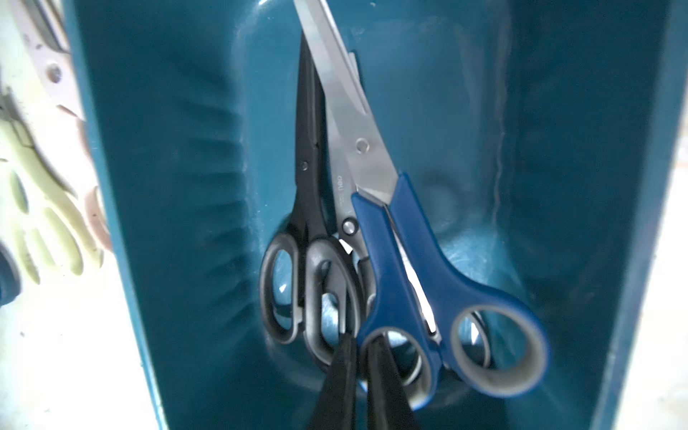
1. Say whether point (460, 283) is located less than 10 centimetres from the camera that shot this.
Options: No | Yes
Yes
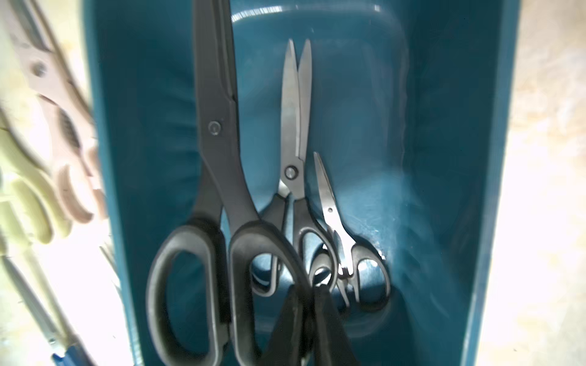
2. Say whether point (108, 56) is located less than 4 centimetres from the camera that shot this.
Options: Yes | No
No
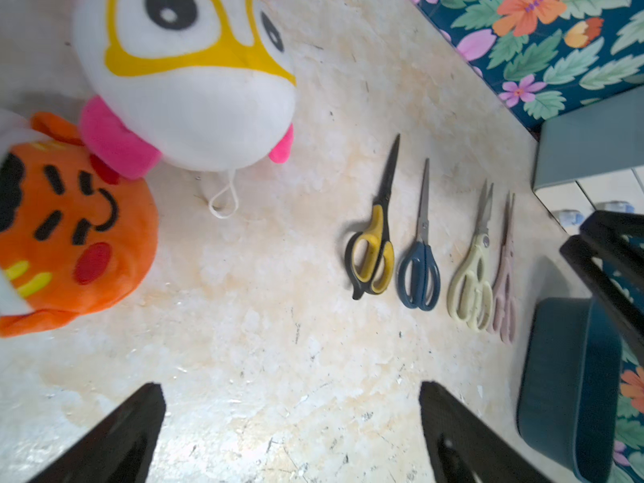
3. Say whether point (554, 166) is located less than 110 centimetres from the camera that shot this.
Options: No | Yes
Yes
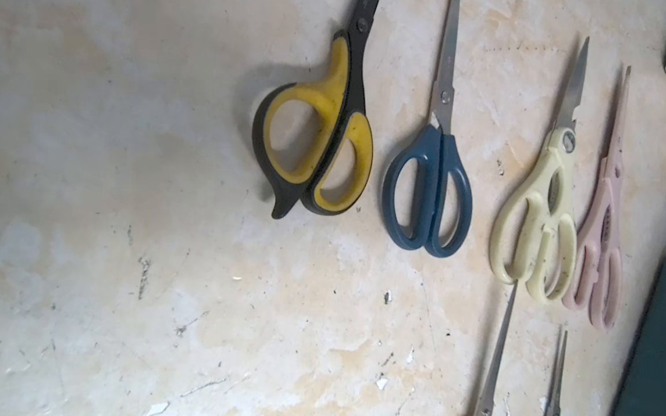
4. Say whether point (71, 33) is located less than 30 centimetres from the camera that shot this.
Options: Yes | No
Yes
